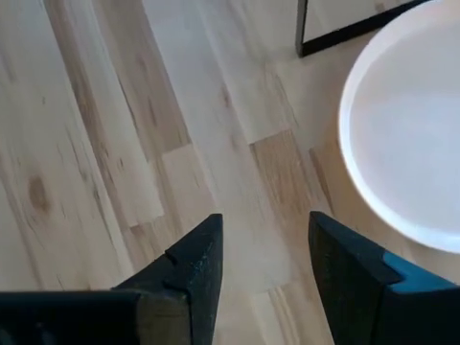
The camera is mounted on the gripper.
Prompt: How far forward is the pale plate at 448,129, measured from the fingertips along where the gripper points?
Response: 14.1cm

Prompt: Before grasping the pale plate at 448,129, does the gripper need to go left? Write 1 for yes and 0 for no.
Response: 0

